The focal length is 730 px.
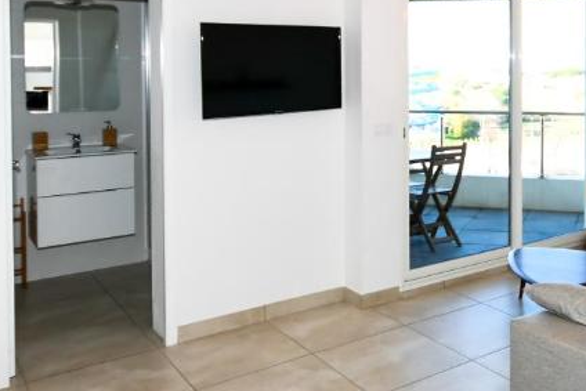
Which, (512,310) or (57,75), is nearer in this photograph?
(512,310)

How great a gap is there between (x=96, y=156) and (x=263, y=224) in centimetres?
179

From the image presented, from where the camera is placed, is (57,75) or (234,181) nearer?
(234,181)

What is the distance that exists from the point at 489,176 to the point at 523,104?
0.66 meters

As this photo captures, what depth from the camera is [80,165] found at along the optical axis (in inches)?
234

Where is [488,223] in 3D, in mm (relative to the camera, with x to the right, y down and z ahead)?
(1726, 243, 6251)

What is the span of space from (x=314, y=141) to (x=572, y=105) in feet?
8.67

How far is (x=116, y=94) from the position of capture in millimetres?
6390

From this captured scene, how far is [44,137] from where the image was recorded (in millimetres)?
6029

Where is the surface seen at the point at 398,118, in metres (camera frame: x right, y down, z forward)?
(0.74, -0.54, 5.05)

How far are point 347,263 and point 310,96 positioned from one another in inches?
47.0

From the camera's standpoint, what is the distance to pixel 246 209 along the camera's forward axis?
4.75 metres

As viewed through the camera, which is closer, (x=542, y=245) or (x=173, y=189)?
(x=173, y=189)

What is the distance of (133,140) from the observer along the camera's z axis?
641 cm

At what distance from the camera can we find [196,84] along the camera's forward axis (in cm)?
454

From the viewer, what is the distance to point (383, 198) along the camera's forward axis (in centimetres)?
501

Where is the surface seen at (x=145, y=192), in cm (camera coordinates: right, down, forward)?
(-116, -1, 637)

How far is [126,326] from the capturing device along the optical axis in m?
4.95

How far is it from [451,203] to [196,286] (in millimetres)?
2255

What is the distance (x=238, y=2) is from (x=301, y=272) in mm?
1775

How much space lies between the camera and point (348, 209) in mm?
5101
